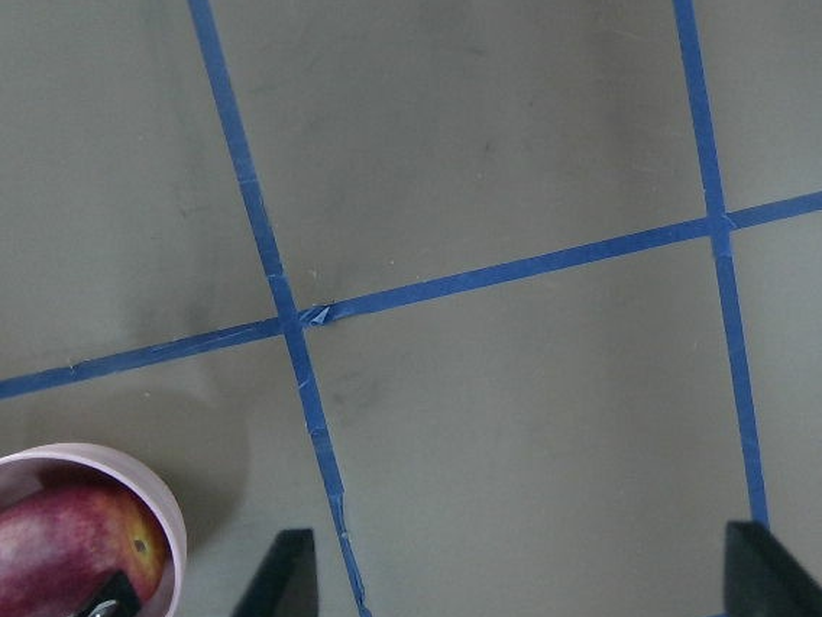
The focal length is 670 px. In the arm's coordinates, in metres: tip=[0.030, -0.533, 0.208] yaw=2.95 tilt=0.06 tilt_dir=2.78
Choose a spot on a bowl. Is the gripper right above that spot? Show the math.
Bowl: at (26, 471)
Spot straight below the gripper: (470, 363)
Offset right in the image ≈ -0.221 m
Offset up in the image ≈ -0.039 m
Image right, in the arm's axes = (cos(yaw), sin(yaw)) = (cos(2.95), sin(2.95)) = (-0.982, 0.190)
Image up, in the arm's axes = (-sin(yaw), cos(yaw)) = (-0.190, -0.982)
Move = offset right · image right + offset up · image up = -0.221 · (-0.982, 0.190) + (-0.039) · (-0.190, -0.982) = (0.224, -0.004) m
Goal = tip + move = (0.030, -0.533) + (0.224, -0.004) = (0.254, -0.537) m
Length of the move = √(0.224² + (-0.004)²) = 0.224 m
Lined up (within 0.02 m)? 0.224 ≥ 0.02, so no
